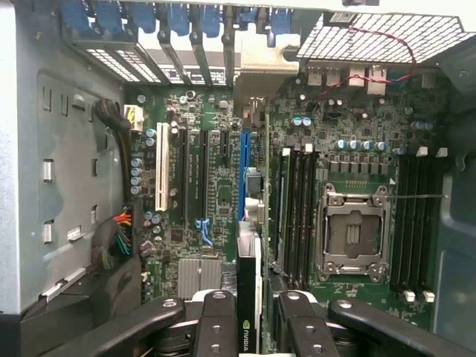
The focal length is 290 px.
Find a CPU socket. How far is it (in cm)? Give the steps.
Position in the image: (352, 232)
Endpoints: (351, 273), (354, 194)
Size in pixels = √((354 - 351)² + (273 - 194)²) = 79 px
True size ≈ 8.3 cm
Depth = focal length × true size / size in pixels = 290 × 8.3 / 79 = 30.5 cm
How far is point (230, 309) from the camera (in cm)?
9.8
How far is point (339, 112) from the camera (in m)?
0.293
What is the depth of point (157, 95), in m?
0.292
